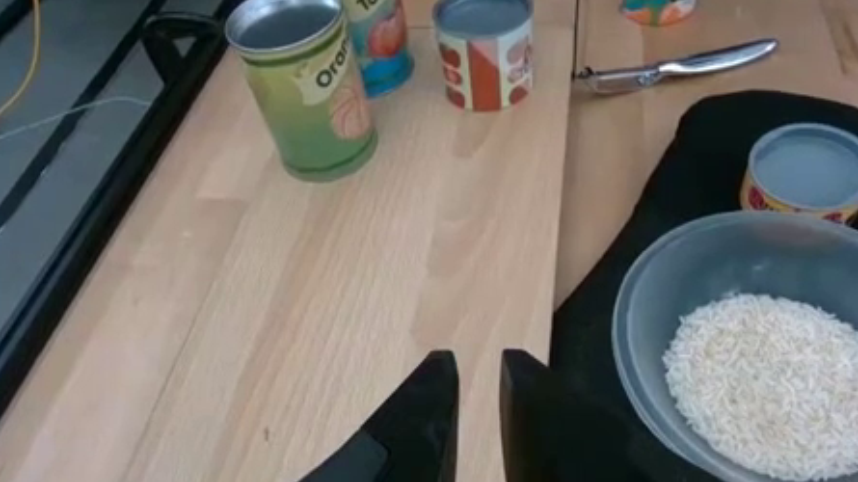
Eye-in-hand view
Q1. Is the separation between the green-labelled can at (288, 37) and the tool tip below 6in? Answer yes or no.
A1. No

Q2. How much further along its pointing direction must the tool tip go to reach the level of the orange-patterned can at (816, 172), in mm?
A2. 248mm

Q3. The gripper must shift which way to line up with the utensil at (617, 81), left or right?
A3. Right

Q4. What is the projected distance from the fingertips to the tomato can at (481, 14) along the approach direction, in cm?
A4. 33.1cm

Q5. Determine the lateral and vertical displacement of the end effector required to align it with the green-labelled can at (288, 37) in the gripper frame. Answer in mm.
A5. 86mm left, 56mm up

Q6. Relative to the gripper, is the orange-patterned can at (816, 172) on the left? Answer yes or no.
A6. No

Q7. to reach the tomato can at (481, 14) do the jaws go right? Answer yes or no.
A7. Yes

